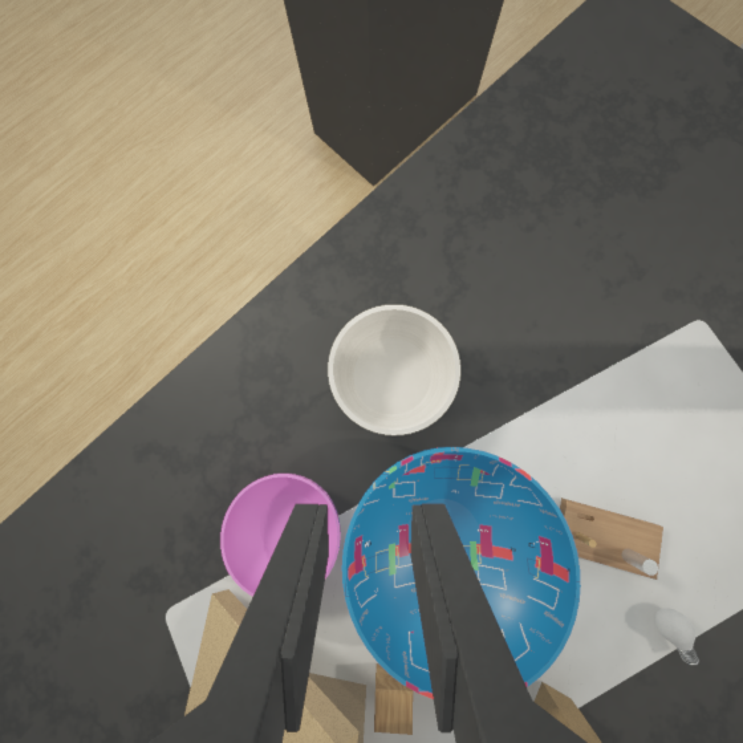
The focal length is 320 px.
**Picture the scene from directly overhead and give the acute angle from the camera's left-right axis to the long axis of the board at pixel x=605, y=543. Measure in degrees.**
15

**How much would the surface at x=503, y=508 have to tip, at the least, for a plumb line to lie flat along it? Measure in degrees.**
52

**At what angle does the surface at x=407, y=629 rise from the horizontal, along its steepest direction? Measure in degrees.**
50

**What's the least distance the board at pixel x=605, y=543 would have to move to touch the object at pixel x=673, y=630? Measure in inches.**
1

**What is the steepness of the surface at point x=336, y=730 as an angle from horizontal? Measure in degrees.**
90

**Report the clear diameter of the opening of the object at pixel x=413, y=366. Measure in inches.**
4

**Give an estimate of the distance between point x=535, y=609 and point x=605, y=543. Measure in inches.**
4

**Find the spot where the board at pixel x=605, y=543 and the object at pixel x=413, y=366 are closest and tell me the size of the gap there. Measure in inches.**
6

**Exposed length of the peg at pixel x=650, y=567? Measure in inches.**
1

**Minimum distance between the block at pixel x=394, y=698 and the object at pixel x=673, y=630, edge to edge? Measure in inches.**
9

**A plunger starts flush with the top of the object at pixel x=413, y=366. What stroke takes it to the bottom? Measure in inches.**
2

